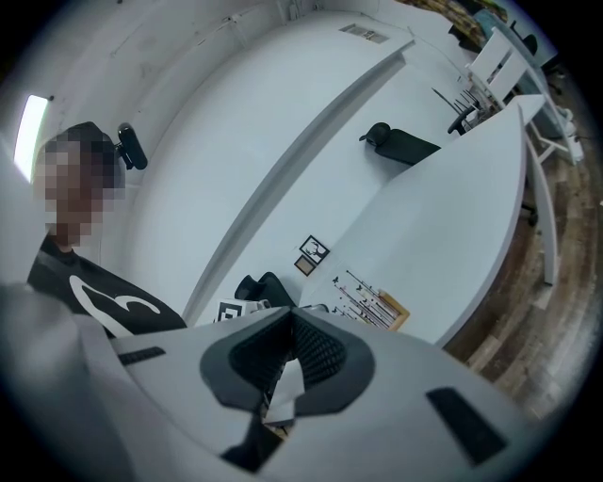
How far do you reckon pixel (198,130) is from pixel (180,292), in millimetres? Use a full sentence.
The Euclidean distance from pixel (198,130) to pixel (180,292) measures 1639 millimetres.
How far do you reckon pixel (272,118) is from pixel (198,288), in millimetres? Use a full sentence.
The Euclidean distance from pixel (272,118) to pixel (198,288) measures 1669 millimetres.
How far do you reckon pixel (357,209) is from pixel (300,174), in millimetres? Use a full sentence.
The Euclidean distance from pixel (357,209) to pixel (300,174) measures 514 millimetres.
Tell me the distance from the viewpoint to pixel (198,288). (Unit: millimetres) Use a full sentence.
Pixel (198,288) sits 1224 millimetres from the camera.
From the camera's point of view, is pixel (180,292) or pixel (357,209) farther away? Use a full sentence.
Of pixel (357,209) and pixel (180,292), the one sitting further away is pixel (180,292).
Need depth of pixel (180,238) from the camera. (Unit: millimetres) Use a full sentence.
The depth of pixel (180,238) is 1129 millimetres.
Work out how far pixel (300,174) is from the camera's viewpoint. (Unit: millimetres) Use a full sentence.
The z-distance from the camera to pixel (300,174) is 1047 millimetres.
